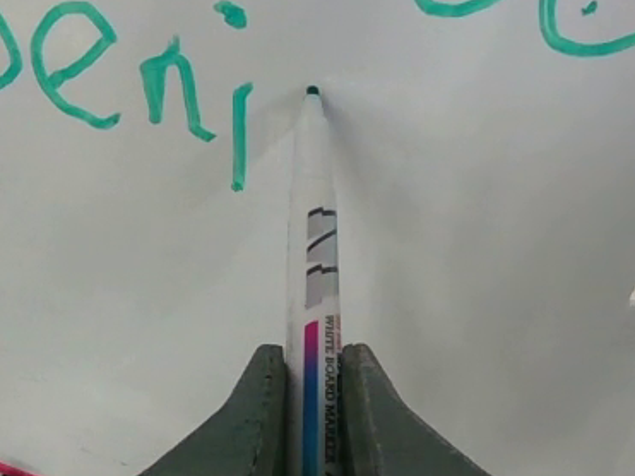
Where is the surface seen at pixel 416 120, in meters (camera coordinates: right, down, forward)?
(0.024, -0.028, 0.180)

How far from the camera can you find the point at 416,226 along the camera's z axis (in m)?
0.195

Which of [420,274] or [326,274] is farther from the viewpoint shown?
[420,274]

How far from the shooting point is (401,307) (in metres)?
0.211

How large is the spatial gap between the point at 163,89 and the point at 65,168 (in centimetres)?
4.3

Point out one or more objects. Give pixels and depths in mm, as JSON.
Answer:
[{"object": "board", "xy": [562, 307], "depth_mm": 198}, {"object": "white marker", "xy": [312, 273], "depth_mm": 141}]

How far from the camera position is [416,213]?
0.193 meters

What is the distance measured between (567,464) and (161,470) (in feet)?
0.588

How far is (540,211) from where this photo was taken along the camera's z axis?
0.605 feet

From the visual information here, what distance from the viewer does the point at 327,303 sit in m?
0.137

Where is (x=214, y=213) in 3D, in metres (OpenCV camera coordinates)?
(-0.029, -0.007, 0.209)

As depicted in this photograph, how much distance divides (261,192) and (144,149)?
0.034m

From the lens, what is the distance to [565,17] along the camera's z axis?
0.525ft

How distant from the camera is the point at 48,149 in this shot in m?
0.211

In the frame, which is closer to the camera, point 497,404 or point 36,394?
point 497,404

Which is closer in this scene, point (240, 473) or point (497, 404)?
point (240, 473)

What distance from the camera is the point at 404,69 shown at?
0.571ft

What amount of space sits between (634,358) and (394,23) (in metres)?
0.112
